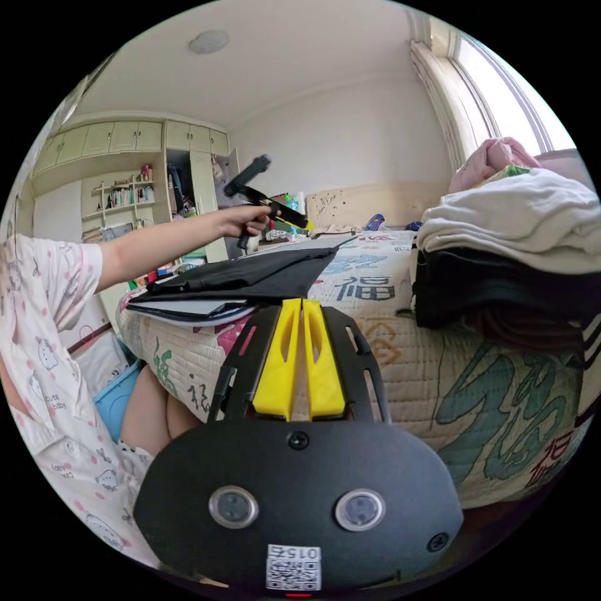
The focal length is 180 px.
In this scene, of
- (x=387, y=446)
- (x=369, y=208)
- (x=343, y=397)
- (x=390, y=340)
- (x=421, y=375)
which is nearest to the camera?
(x=387, y=446)

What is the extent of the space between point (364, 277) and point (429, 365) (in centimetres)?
22.1

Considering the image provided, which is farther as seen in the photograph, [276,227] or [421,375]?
[276,227]

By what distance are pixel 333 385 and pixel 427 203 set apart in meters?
3.072

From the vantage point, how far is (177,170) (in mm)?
2191

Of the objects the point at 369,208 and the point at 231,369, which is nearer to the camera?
the point at 231,369

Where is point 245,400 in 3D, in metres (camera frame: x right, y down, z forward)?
(-0.021, 0.037, 0.060)

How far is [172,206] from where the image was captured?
7.315 feet

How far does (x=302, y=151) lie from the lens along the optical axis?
2.410 m

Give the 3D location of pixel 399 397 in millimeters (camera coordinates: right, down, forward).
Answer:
(81, 75, 117)

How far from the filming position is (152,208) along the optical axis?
2269 mm

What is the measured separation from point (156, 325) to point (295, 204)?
2.843 metres

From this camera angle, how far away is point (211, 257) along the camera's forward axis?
2.973 meters

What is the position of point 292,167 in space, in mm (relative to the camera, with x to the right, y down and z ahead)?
(-123, -2413, 2601)

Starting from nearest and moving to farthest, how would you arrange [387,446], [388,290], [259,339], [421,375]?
[387,446], [259,339], [421,375], [388,290]

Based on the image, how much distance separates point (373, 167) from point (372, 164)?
0.143ft

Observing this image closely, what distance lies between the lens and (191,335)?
0.859ft

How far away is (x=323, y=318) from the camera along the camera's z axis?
103 millimetres

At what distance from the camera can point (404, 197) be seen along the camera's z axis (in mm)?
2076

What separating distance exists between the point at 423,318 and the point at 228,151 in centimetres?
460.9

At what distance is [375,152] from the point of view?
77.26 inches

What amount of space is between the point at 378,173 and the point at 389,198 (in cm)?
42.9

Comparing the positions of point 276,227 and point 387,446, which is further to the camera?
point 276,227
